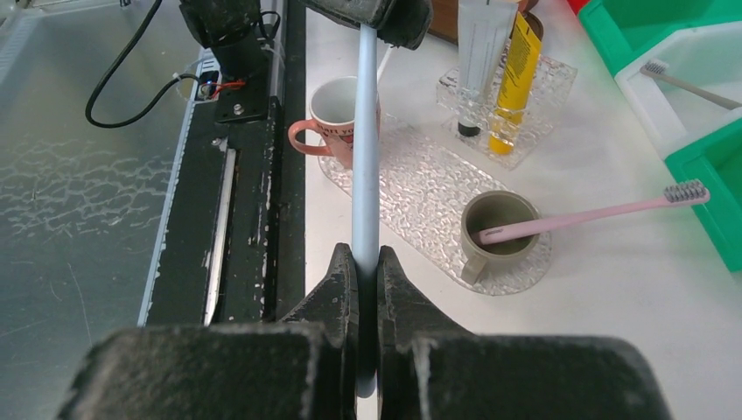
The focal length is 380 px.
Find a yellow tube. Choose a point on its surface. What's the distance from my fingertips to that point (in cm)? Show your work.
Where the fingertips would meet: at (370, 253), depth ≈ 14.9 cm
Yellow tube: at (521, 60), depth ≈ 31.8 cm
Ahead = object depth − fingertip depth = 31.8 − 14.9 = 16.9 cm
Right of the fingertips ≈ 12.7 cm
Down from the fingertips ≈ -14.3 cm
Straight-line distance = √(ahead² + right² + down²) = √(16.9² + 12.7² + (-14.3)²) = 25.5 cm
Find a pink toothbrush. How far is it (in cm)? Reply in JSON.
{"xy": [689, 192], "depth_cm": 23.0}
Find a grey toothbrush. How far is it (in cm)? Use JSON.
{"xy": [653, 69], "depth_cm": 39.9}
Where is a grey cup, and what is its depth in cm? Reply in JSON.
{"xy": [495, 209], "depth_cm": 34.8}
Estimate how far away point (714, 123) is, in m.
0.34
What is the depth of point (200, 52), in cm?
58.5
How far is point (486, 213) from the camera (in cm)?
35.0
